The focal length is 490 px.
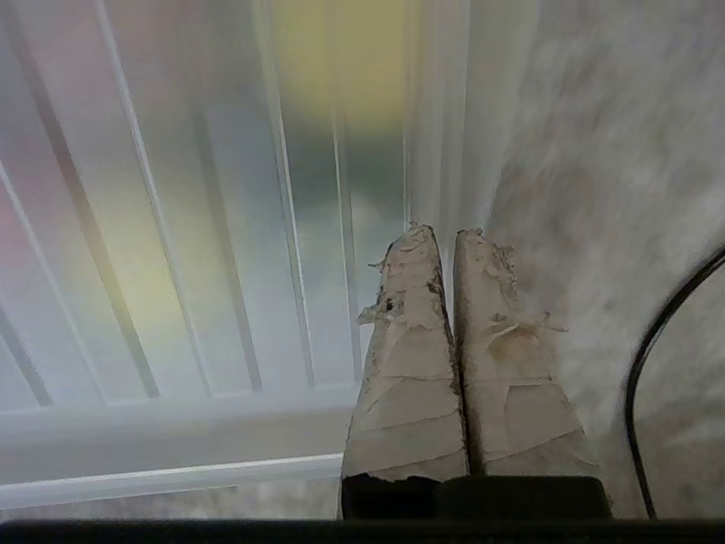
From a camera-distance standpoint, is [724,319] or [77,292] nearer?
[77,292]

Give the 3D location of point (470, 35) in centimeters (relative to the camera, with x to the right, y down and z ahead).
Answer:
(4.6, -9.9, 20.3)

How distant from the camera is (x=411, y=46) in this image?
19.6cm

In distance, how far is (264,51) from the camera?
0.194 m

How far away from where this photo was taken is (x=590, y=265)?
10.92 inches

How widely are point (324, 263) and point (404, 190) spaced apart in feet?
0.175

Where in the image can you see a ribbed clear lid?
[144,227]

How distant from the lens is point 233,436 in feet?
0.917

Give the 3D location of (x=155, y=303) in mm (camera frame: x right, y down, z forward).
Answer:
(-101, 16, 249)

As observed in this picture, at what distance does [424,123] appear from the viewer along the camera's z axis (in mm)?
213

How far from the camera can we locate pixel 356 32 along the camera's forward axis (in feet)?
0.632

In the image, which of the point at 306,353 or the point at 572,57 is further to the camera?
the point at 306,353

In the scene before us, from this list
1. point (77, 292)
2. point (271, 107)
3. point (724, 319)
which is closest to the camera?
point (271, 107)

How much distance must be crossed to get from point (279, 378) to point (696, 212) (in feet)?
0.849

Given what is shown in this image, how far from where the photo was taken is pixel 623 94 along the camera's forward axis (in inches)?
9.14

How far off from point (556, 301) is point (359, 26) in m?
0.190

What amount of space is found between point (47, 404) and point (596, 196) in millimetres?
299

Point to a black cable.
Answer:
(663, 317)

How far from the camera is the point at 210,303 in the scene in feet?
0.826
